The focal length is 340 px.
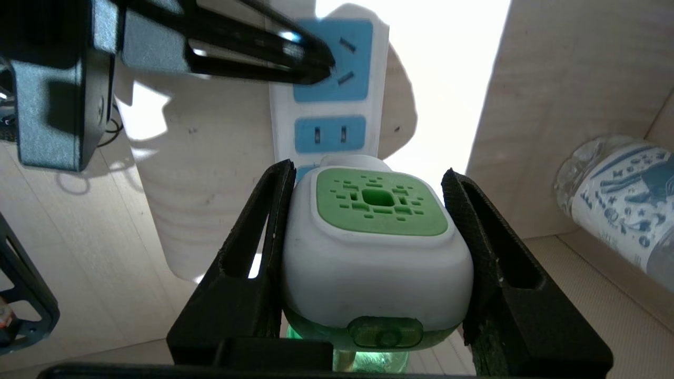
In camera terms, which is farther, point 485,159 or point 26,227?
point 26,227

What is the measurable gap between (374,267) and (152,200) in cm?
17.2

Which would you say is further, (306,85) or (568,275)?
(568,275)

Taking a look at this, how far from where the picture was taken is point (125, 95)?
0.160 meters

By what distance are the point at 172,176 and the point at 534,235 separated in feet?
0.925

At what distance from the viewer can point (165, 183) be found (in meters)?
0.189

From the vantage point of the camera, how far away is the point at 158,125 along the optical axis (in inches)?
6.70

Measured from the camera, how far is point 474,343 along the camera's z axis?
78 mm

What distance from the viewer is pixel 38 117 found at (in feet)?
0.358

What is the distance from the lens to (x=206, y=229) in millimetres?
207

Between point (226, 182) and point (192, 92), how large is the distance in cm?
5.3

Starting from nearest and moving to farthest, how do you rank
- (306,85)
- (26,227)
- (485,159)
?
(306,85), (485,159), (26,227)

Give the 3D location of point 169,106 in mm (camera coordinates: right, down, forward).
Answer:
(-84, -41, 167)

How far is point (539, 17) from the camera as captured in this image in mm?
185

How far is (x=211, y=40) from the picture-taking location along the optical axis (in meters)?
0.126

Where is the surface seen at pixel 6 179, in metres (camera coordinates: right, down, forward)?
(-0.925, -0.027, 0.927)

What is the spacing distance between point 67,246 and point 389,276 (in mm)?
1339

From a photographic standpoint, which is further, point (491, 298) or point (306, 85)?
point (306, 85)

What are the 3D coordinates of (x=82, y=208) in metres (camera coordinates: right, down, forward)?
(-0.777, 0.057, 1.013)

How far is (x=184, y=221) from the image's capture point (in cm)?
20.3

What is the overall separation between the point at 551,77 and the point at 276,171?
193 mm

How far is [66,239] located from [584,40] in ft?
4.410

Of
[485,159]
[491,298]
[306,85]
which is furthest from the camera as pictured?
[485,159]
